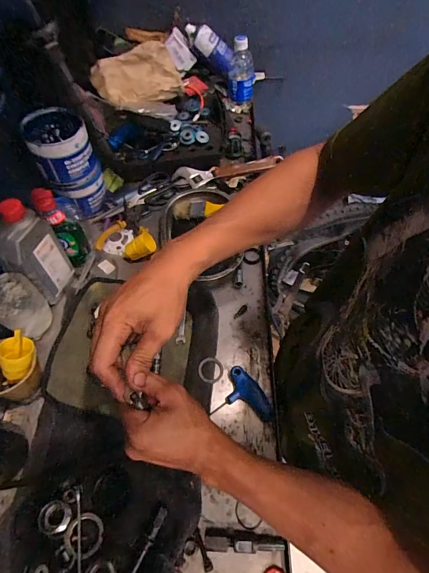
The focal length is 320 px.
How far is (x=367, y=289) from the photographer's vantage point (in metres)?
0.283

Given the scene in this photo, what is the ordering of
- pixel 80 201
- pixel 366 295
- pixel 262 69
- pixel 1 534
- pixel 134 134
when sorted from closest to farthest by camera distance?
pixel 366 295
pixel 1 534
pixel 80 201
pixel 134 134
pixel 262 69

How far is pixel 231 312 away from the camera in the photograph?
55.1cm

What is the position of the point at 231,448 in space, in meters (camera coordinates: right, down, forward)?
(0.017, 0.165, 0.323)

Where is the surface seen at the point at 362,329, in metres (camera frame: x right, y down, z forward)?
(0.124, 0.036, 0.264)

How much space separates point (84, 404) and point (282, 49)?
39.60 inches

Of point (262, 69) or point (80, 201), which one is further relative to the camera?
point (262, 69)

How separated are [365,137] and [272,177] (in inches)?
4.05

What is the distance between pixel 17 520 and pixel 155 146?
0.682 metres

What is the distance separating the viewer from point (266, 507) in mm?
302

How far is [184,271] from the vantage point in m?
0.328

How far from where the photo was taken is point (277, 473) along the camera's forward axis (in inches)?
12.22

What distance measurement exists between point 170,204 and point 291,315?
33.08 inches

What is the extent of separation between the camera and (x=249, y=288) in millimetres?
578

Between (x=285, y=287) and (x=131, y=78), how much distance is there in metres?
0.917

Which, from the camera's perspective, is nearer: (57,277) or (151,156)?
(57,277)

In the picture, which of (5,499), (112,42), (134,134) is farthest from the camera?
(112,42)

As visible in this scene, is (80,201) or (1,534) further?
(80,201)

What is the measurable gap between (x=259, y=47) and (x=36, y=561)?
1114mm

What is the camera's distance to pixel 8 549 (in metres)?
0.373

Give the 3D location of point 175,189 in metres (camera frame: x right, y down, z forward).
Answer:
(-0.085, -0.210, 0.687)

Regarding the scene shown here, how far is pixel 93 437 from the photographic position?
443mm

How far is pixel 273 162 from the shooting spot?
698mm
